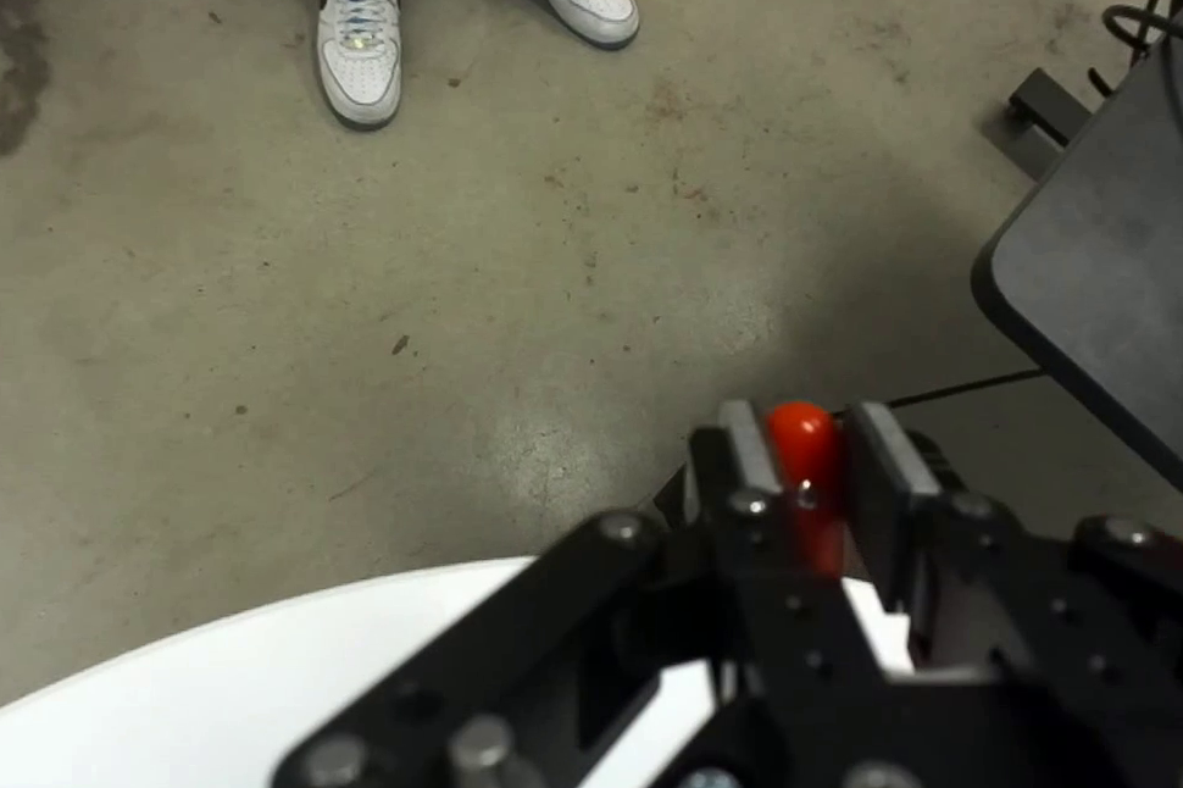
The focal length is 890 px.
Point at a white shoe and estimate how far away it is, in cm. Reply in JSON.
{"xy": [359, 12], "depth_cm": 118.9}
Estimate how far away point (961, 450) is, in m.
1.227
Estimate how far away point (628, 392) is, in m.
1.172
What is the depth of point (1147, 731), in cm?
7.9
